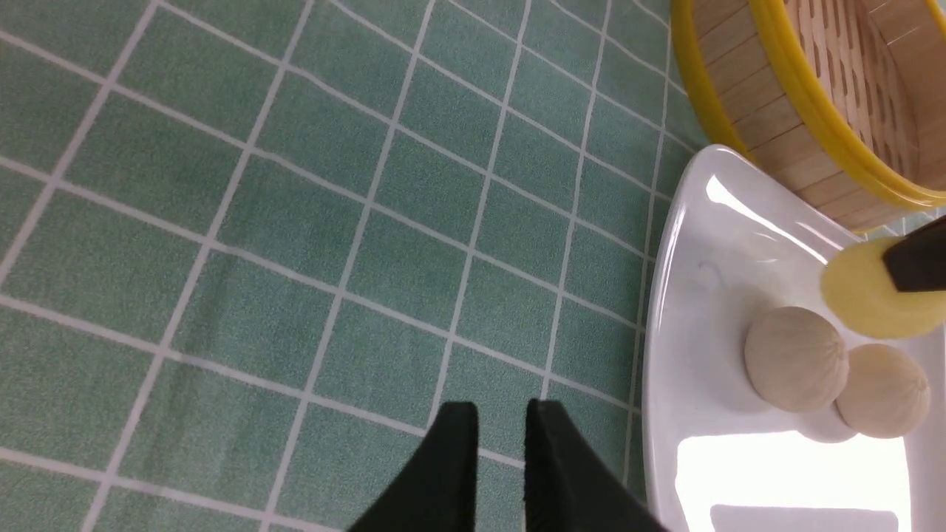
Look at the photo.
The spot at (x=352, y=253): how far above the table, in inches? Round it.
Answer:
0in
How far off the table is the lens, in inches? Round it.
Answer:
9in
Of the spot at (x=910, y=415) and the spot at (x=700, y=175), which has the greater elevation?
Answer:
the spot at (x=910, y=415)
